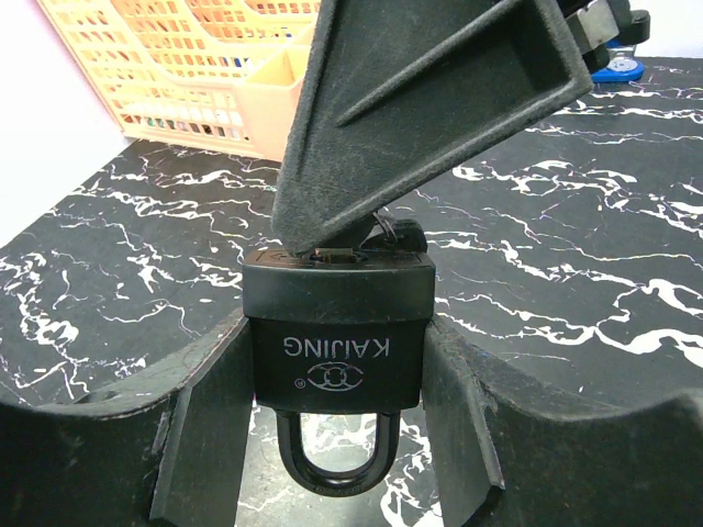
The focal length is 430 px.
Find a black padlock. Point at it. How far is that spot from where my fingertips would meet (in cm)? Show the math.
Where the fingertips would meet: pixel (338, 321), depth ≈ 14.9 cm
Black padlock: pixel (341, 321), depth ≈ 12.0 cm
Forward = object depth − fingertip depth = 12.0 − 14.9 = -2.9 cm
Right of the fingertips ≈ 0.1 cm
Down from the fingertips ≈ -0.4 cm
Distance = √(forward² + right² + down²) = √((-2.9)² + 0.1² + (-0.4)²) = 2.9 cm
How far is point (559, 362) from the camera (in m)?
0.263
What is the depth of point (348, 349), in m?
0.123
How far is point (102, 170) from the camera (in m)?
0.538
